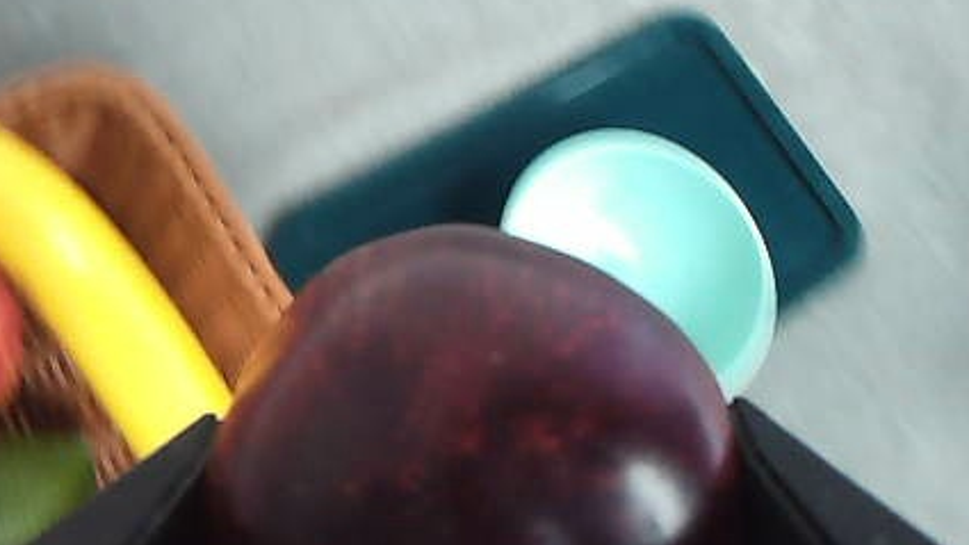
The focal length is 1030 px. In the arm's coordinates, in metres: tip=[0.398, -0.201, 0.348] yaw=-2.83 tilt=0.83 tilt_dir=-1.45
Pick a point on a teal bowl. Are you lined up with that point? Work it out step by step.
Teal bowl: pixel (621, 199)
Spot straight below the gripper: (486, 437)
Offset right in the image ≈ 0.125 m
Offset up in the image ≈ 0.175 m
Image right, in the arm's axes = (cos(yaw), sin(yaw)) = (cos(-2.83), sin(-2.83)) = (-0.952, -0.307)
Image up, in the arm's axes = (-sin(yaw), cos(yaw)) = (0.307, -0.952)
Move = offset right × image right + offset up × image up = 0.125 × (-0.952, -0.307) + 0.175 × (0.307, -0.952) = (-0.065, -0.205) m
New position = tip + move = (0.398, -0.201) + (-0.065, -0.205) = (0.333, -0.406) m
Distance to move = √((-0.065)² + (-0.205)²) = 0.215 m
Lined up (within 0.02 m)? 0.215 ≥ 0.02, so no
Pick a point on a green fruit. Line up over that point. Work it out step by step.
Green fruit: pixel (1, 493)
Spot straight below the gripper: (486, 437)
Offset right in the image ≈ -0.110 m
Offset up in the image ≈ 0.033 m, ignoring height (the point only appears below the landing spot because of the viewpoint)
Image right, in the arm's axes = (cos(yaw), sin(yaw)) = (cos(-2.83), sin(-2.83)) = (-0.952, -0.307)
Image up, in the arm's axes = (-sin(yaw), cos(yaw)) = (0.307, -0.952)
Move = offset right × image right + offset up × image up = -0.110 × (-0.952, -0.307) + 0.033 × (0.307, -0.952) = (0.115, 0.002) m
New position = tip + move = (0.398, -0.201) + (0.115, 0.002) = (0.513, -0.199) m
Distance to move = √(0.115² + 0.002²) = 0.115 m
Lined up already (within 0.02 m)? 0.115 ≥ 0.02, so no
